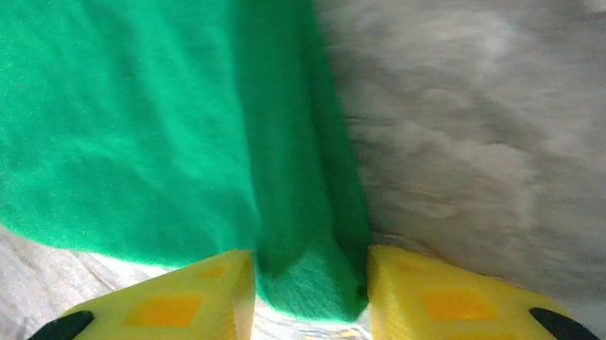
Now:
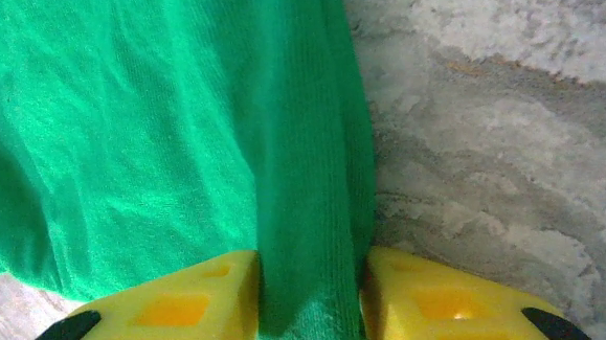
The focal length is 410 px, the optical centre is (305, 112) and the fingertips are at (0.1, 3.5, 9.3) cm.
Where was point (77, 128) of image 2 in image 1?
[37, 71]
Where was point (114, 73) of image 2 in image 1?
[75, 12]
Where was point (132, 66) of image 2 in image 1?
[91, 5]
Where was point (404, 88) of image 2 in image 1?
[362, 6]
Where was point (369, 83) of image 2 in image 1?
[328, 2]
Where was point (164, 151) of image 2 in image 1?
[124, 92]
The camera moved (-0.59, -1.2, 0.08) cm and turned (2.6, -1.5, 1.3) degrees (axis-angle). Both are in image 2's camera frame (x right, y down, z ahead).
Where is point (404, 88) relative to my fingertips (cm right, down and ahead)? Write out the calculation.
Match in image 1: (362, 6)
Lens distortion: small
With the camera's turn undone = (362, 6) rotated by (-2.6, 1.5, -1.3) degrees = (370, 24)
Shift in y = 24 − 88 = -64 px
Pixels from centre = 24 − 112 = -88 px
Depth = (focal length × move down − pixels from centre × move ahead) / shift = (410 × (-1.2) − (-88) × 0.08) / (-64) = (-492 − (-7.04)) / (-64) = -484.96 / (-64) = 7.6 cm
Right of the camera = (x − centre x) × depth / focal length = (404 − 305) × 7.6 / 410 = 1.8 cm
Down from the camera = (y − centre y) × depth / focal length = (88 − 112) × 7.6 / 410 = -0.4 cm
From the fingertips = (right, down, depth) − fingertips = (1.8, -0.4, 7.6) − (0.1, 3.5, 9.3) = (1.7, -3.9, -1.7) cm
Would closing now pinch that exact spot? no
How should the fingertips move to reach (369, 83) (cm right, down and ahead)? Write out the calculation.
Match in image 1: (328, 2)
Lens distortion: small
With the camera's turn undone = (328, 2) rotated by (-2.6, 1.5, -1.3) degrees = (336, 21)
Shift in y = 21 − 83 = -62 px
Pixels from centre = 21 − 112 = -91 px
Depth = (focal length × move down − pixels from centre × move ahead) / shift = (410 × (-1.2) − (-91) × 0.08) / (-62) = (-492 − (-7.28)) / (-62) = -484.72 / (-62) = 7.8 cm
Right of the camera = (x − centre x) × depth / focal length = (369 − 305) × 7.8 / 410 = 1.2 cm
Down from the camera = (y − centre y) × depth / focal length = (83 − 112) × 7.8 / 410 = -0.6 cm
From the fingertips = (right, down, depth) − fingertips = (1.2, -0.6, 7.8) − (0.1, 3.5, 9.3) = (1.1, -4.1, -1.5) cm
Would closing now pinch that exact spot? no
